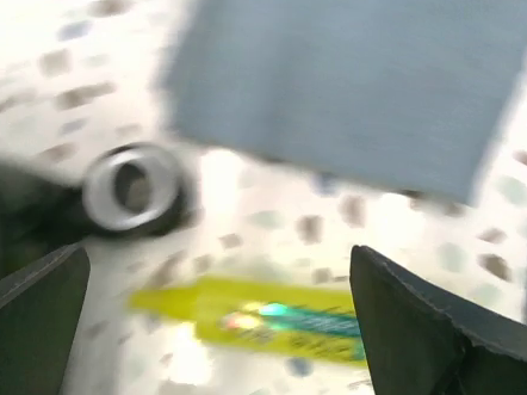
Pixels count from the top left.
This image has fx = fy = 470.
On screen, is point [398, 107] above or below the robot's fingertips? above
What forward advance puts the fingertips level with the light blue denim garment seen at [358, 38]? 183 mm
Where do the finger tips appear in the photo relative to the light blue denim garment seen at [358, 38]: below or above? below
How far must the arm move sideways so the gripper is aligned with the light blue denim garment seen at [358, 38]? right 83 mm
